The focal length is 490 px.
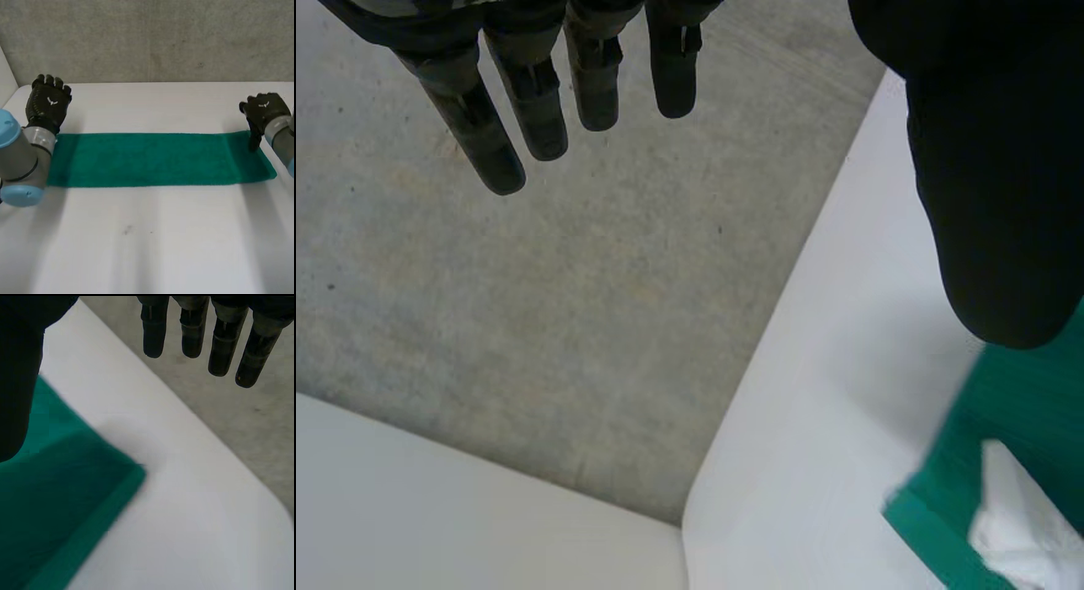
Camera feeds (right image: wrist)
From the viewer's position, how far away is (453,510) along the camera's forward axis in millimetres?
454

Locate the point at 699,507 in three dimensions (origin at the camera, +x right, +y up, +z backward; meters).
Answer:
(0.009, -0.241, -0.553)

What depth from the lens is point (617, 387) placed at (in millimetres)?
582

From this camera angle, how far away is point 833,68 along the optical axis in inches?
21.92

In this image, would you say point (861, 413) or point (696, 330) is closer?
point (861, 413)

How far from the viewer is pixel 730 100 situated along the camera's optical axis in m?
0.549

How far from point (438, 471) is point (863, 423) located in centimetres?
42.7

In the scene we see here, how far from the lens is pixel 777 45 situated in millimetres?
546

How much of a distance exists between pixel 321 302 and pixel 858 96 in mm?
653

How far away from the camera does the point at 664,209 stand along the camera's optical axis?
1.830 ft

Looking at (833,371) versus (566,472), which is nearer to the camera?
(833,371)

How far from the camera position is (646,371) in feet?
1.914

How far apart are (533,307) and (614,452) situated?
0.669ft

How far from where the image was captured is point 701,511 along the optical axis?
1.767 ft

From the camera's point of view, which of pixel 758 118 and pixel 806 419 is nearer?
pixel 806 419

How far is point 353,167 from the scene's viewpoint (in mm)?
513

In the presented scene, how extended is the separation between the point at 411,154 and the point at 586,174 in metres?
0.188

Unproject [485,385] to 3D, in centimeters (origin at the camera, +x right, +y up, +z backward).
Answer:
(-24.0, -10.1, -56.4)

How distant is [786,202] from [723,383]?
0.230 metres

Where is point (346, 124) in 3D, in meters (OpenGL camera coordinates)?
(-0.363, 0.185, -0.506)

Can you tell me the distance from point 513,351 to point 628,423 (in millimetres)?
161
